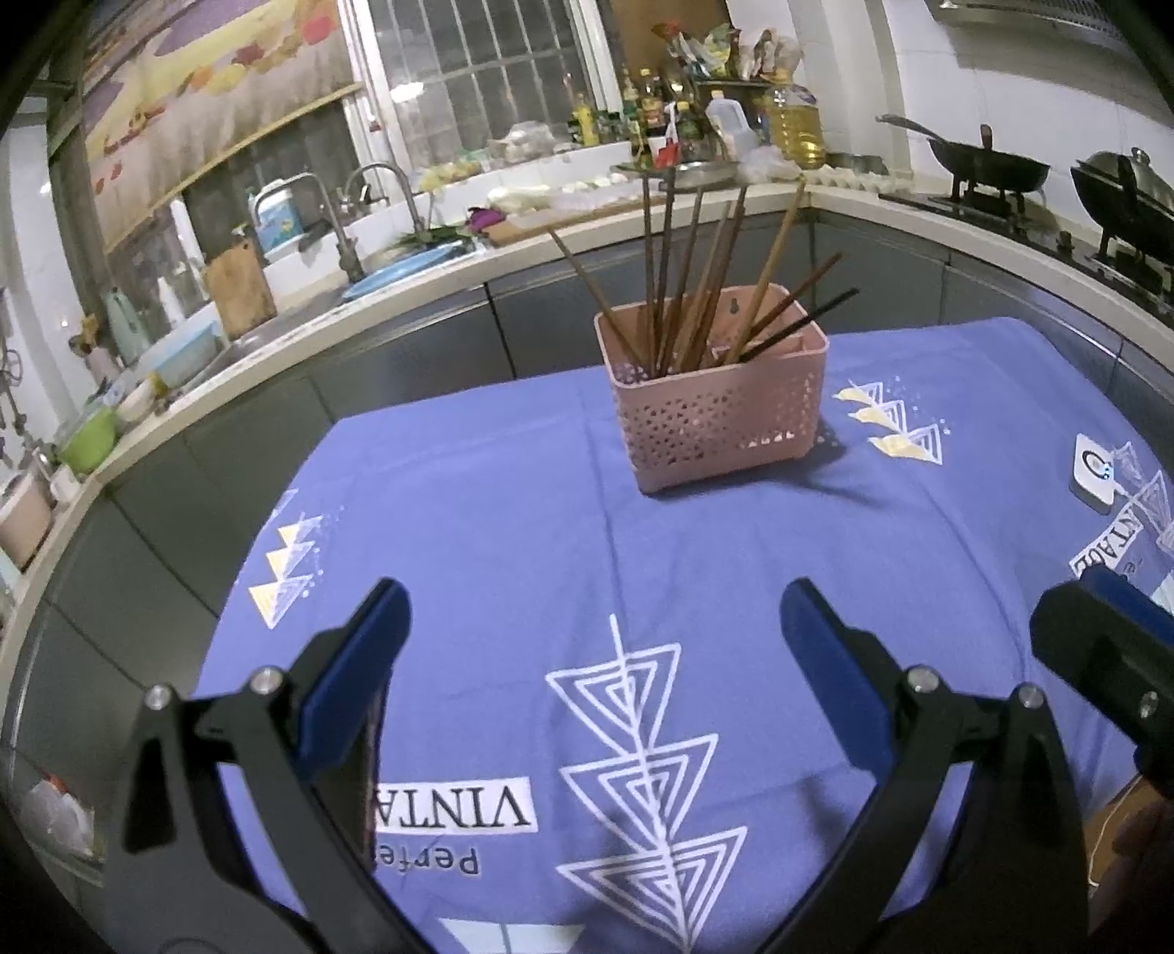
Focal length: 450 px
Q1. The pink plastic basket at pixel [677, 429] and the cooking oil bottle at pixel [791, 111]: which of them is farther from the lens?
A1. The more distant is the cooking oil bottle.

